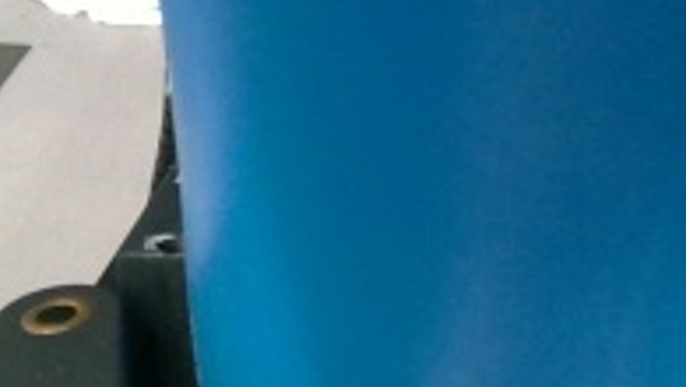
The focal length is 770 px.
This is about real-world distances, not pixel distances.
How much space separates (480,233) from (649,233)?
0.01 metres

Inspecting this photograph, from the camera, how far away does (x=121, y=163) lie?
1.37 meters

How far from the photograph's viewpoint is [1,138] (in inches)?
55.64

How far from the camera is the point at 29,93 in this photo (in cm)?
153.1

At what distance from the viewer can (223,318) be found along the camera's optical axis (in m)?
0.06

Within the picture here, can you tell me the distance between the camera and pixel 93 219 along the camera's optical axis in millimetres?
1262

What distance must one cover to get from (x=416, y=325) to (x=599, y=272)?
0.01 m

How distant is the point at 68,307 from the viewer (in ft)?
0.27

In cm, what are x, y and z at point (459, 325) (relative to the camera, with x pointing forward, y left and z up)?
(5.2, -0.8, -0.9)

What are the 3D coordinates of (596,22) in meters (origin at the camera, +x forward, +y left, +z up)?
(0.039, -0.013, 0.009)

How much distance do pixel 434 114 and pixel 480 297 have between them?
0.01 m

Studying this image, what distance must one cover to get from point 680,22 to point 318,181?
2.3 cm

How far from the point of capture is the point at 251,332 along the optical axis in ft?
0.20

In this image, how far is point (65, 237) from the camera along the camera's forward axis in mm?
1229

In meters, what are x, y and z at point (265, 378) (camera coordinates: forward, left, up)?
(0.062, 0.006, -0.015)

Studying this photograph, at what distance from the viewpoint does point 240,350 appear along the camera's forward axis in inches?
2.49
